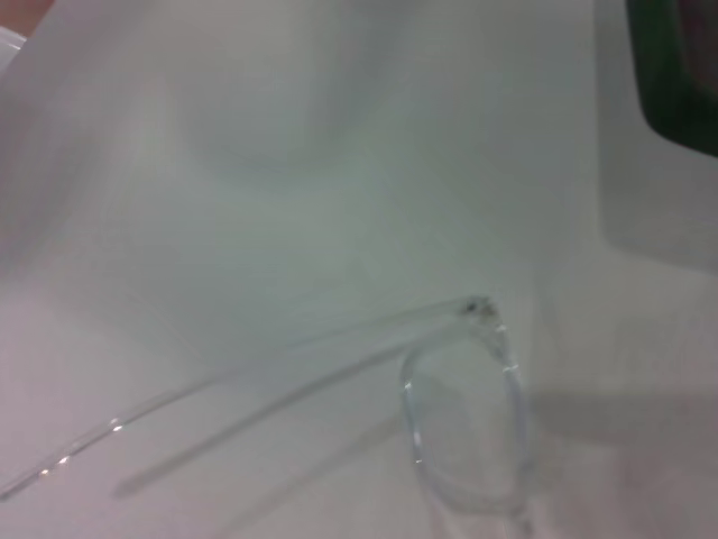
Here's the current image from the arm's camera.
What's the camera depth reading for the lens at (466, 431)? I'd say 25.5 centimeters.
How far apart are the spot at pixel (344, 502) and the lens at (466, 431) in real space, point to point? That's roughly 5.2 centimeters.
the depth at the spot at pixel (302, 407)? Somewhere near 24.9 centimeters.
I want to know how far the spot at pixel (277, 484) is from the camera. Estimated at 24.2 centimeters.
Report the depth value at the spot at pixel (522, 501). Close to 25.3 centimeters.
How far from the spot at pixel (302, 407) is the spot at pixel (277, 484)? Approximately 2.8 centimeters.
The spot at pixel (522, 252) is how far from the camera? Looks like 27.3 centimeters.
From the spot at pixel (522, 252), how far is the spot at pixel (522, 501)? About 9.5 centimeters apart.
